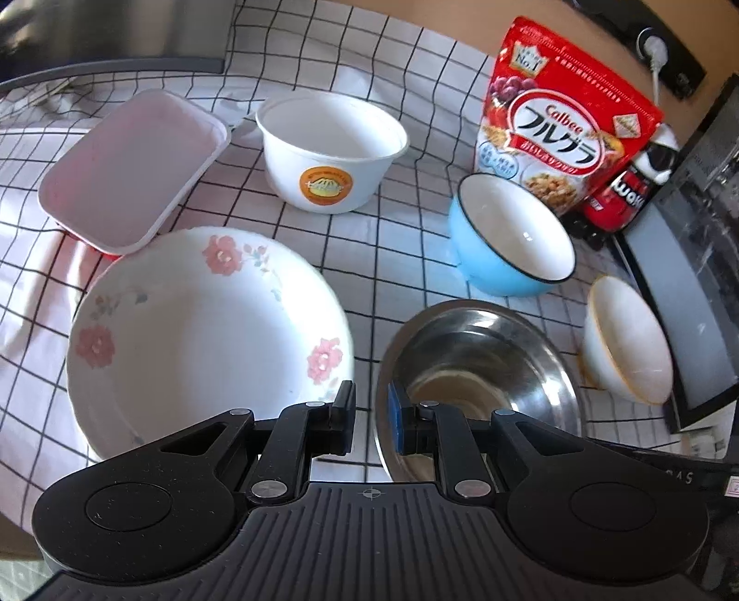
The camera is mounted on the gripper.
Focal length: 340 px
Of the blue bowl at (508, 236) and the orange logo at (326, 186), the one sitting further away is the blue bowl.
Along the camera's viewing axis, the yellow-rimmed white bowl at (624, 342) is 32.8 cm out.
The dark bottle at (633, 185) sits 36.0 cm from the camera.
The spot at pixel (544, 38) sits 26.6 cm from the camera.
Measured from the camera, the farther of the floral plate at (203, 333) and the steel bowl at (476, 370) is the steel bowl.
